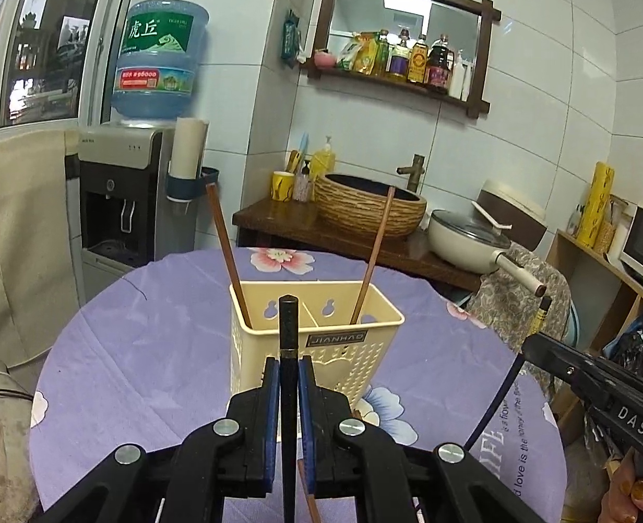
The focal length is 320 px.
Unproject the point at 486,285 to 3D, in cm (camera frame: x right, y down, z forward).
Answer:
(51.5, 6.5, 90.0)

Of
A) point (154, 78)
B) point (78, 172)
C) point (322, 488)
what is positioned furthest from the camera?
point (78, 172)

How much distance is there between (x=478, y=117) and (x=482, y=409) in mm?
1178

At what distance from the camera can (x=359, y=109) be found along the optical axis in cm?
121.9

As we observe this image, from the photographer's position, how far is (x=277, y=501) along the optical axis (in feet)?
0.748

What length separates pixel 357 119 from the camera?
123.4 cm

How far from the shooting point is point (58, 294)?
0.809 meters

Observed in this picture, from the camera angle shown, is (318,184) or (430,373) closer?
(430,373)

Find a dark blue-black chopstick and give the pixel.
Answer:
[287, 349]

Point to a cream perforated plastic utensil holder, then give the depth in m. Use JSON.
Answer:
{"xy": [317, 344], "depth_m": 0.242}

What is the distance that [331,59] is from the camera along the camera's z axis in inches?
42.58

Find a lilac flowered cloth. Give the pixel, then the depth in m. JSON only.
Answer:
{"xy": [133, 376], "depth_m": 0.314}

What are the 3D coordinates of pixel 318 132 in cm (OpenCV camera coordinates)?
(-0.6, -54.4, 128.2)

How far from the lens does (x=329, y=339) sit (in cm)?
24.5

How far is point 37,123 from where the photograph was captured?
1.959 feet

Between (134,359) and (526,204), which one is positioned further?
(526,204)

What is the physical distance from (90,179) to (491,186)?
1.374 meters

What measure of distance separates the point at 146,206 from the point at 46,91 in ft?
1.833

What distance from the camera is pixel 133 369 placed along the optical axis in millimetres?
323

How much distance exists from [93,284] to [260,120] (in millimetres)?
808
